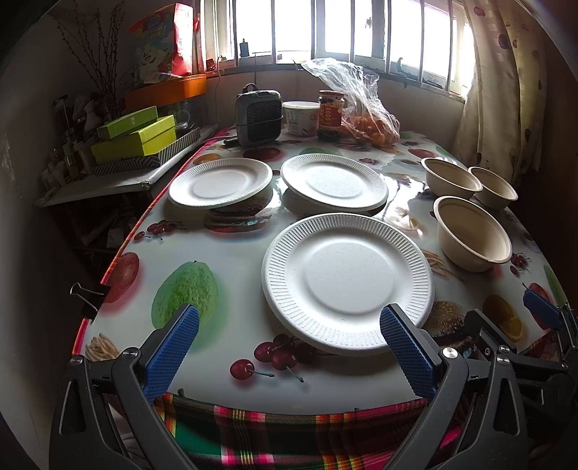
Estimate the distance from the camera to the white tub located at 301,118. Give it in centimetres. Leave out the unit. 51.9
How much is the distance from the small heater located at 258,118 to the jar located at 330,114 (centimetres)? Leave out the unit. 17.7
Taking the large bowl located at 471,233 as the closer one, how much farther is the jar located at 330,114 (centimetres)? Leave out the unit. 23.1
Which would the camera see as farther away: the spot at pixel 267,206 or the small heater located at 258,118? small heater located at 258,118
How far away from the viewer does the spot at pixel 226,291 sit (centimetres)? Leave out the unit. 20.8
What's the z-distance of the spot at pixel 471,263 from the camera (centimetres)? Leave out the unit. 18.8
